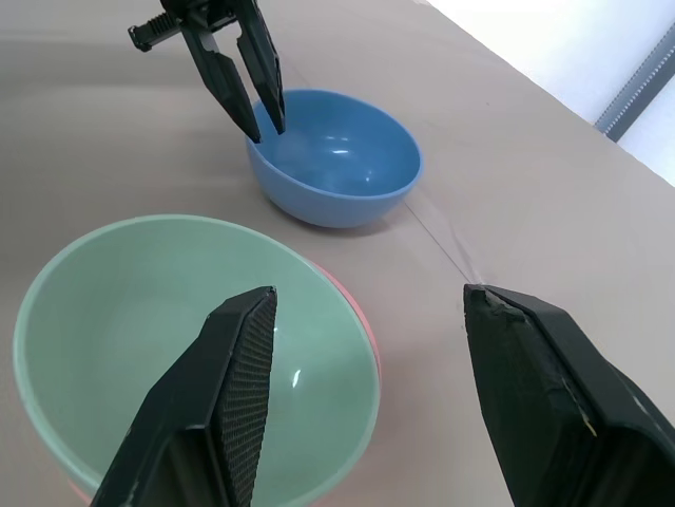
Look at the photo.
proximity winner the spot at 397,166 vs the spot at 320,369 ... The spot at 320,369
proximity winner the spot at 458,177 vs the spot at 161,246 ... The spot at 161,246
proximity winner the spot at 475,232 vs the spot at 650,34 ... The spot at 475,232
the spot at 211,344 camera distance ... 7.1 centimetres
